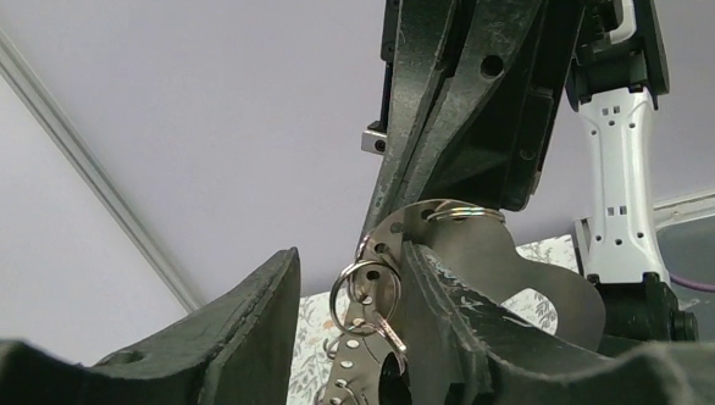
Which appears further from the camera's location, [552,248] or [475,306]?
[552,248]

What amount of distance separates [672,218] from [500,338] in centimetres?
73.8

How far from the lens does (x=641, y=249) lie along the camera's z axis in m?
0.448

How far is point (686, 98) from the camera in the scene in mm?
651

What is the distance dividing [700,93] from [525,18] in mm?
609

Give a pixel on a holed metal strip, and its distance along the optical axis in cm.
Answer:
(354, 361), 15.8 cm

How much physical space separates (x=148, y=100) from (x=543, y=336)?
2.808 feet

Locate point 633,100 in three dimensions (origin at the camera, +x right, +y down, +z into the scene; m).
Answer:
(0.260, -0.096, 0.490)

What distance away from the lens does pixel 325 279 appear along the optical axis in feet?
3.136

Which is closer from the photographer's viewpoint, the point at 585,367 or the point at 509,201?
the point at 585,367

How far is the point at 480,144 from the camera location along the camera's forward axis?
0.197 m

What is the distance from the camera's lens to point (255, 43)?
0.743 metres

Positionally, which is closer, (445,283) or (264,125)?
(445,283)

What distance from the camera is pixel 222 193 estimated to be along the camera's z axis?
2.956ft

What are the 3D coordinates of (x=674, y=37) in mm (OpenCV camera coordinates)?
(377, -197, 617)

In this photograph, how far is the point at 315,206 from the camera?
87.4 centimetres

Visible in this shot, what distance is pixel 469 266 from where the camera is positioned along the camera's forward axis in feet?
0.540

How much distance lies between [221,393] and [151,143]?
0.884m
